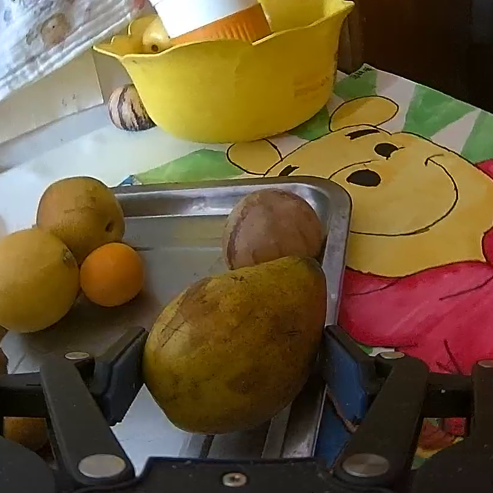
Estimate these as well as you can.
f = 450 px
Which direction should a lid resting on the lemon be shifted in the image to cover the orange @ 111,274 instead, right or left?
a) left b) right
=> b) right
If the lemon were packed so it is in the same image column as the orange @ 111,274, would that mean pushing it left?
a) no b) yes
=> a) no
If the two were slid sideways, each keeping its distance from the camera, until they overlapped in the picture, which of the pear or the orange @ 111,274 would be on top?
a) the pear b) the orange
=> a) the pear
